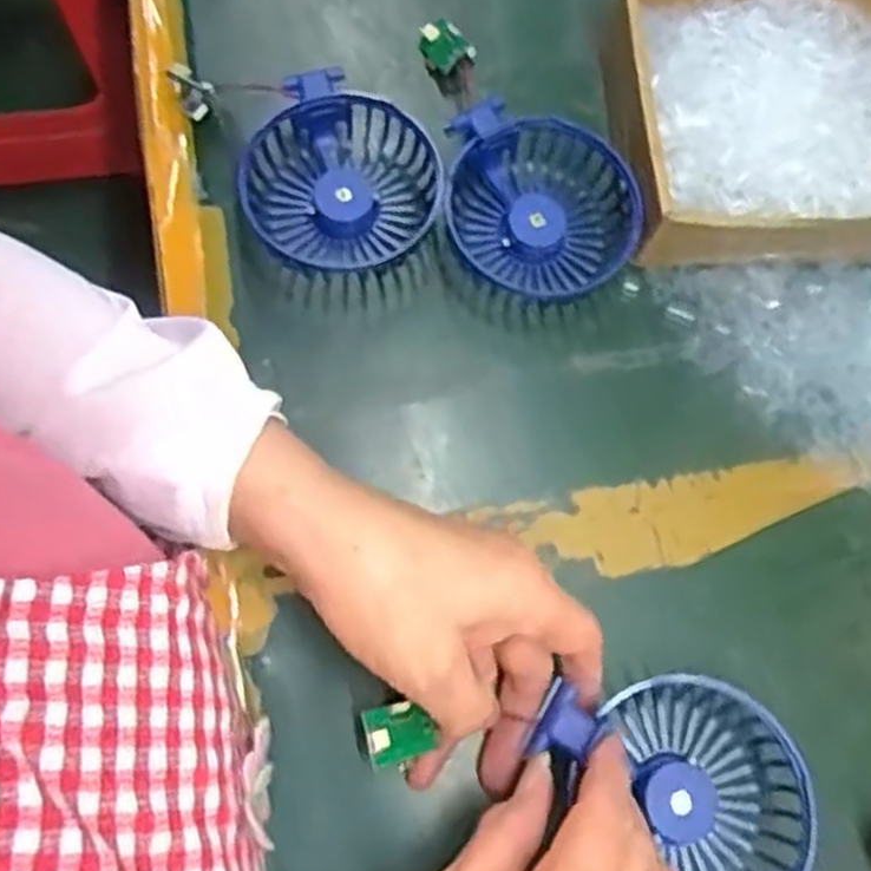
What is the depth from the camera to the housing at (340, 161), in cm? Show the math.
Edge pixels: (237, 172), (443, 174)
Real size parallel to the image plane ≈ 10.0 cm
Size in pixels = √((443 - 237)² + (174 - 172)²) = 206 px
Focal length ≈ 940 px
Depth = focal length × real size / size in pixels = 940 × 10.0 / 206 = 45.6 cm
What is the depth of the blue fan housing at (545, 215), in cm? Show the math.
Edge pixels: (543, 116), (543, 305)
Real size parallel to the image plane ≈ 9.3 cm
Size in pixels = 305 - 116 = 189 px
Depth = focal length × real size / size in pixels = 940 × 9.3 / 189 = 46.3 cm
